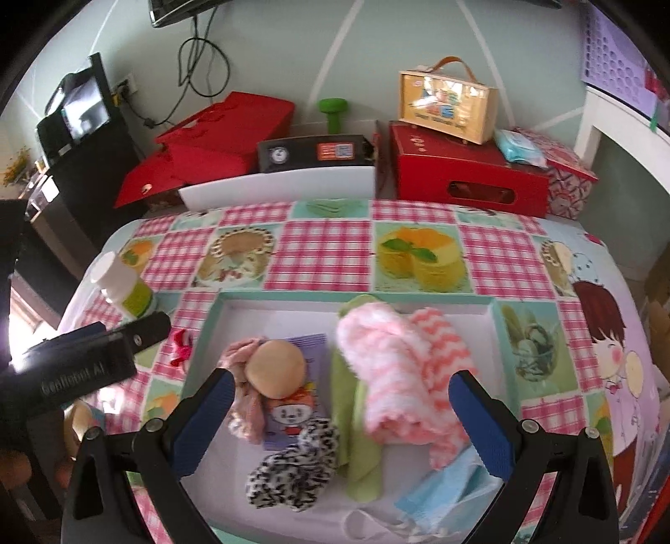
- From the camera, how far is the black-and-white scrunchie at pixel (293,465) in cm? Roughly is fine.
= 13
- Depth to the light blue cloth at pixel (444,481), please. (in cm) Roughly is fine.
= 14
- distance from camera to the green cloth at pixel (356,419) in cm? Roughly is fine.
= 18
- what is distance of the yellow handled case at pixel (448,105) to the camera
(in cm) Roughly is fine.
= 38
